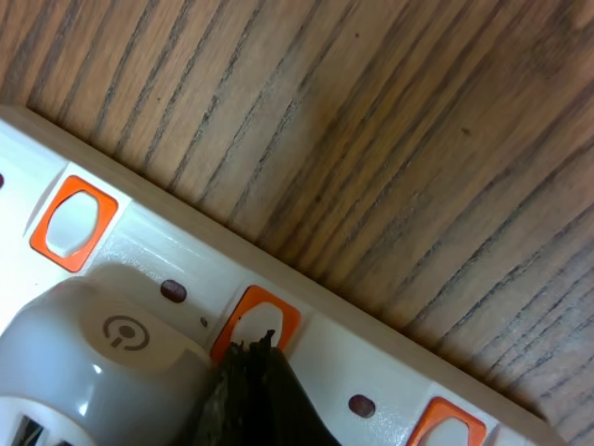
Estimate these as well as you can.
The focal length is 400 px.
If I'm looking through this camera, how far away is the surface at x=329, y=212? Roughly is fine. 11 cm
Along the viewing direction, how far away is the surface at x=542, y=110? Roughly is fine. 10 cm
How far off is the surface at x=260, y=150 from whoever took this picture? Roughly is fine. 11 cm
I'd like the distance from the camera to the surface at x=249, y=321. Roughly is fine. 10 cm
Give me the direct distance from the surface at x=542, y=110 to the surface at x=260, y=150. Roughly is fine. 7 cm
